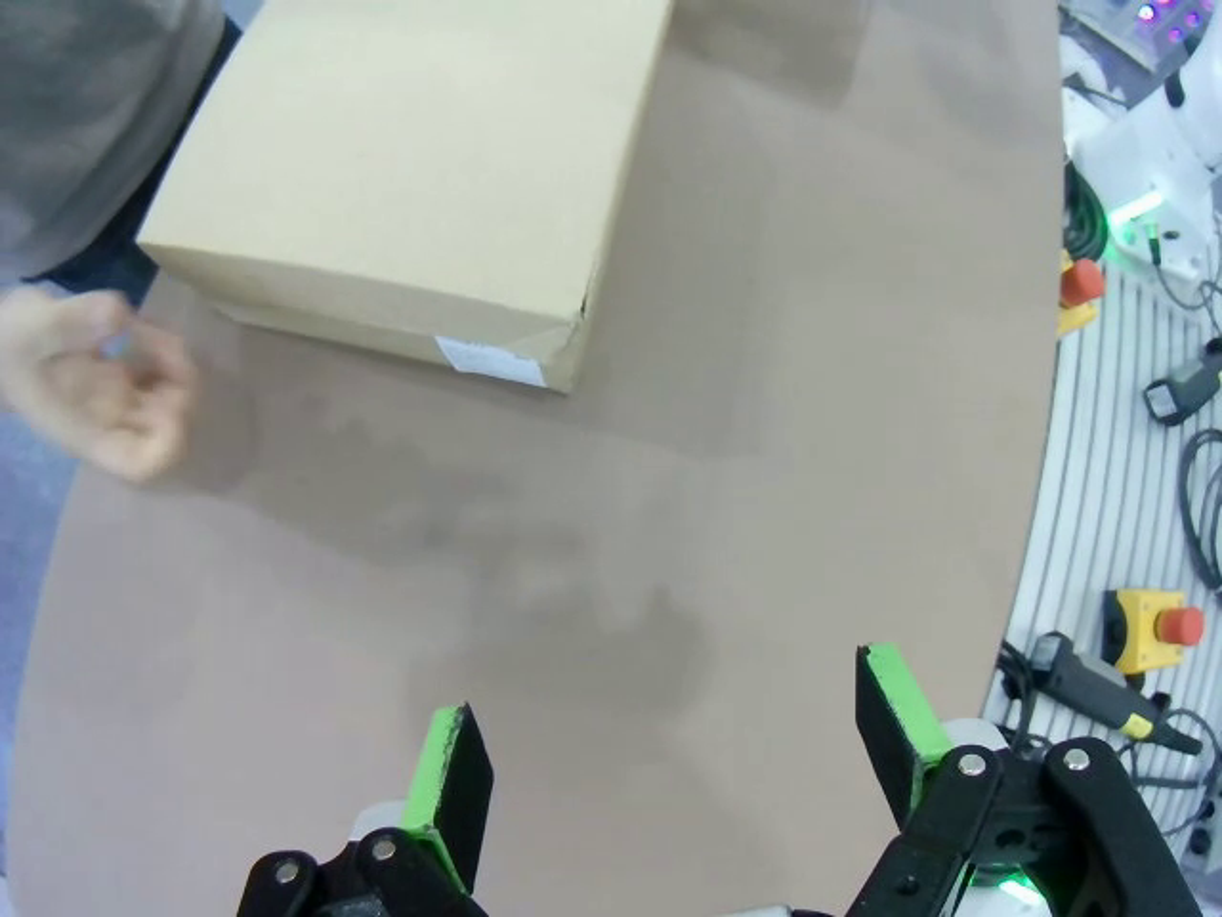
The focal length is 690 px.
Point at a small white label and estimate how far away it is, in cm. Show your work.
Position in the image: (491, 356)
Endpoints: (441, 352), (540, 371)
Apparent span = √((540 − 441)² + (371 − 352)²) = 101 px
Real span ≈ 5.4 cm
Depth = focal length × real span ÷ apparent span = 690 × 5.4 ÷ 101 = 36.9 cm
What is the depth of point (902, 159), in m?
0.440
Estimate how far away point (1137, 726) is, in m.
0.491
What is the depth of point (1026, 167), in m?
0.454
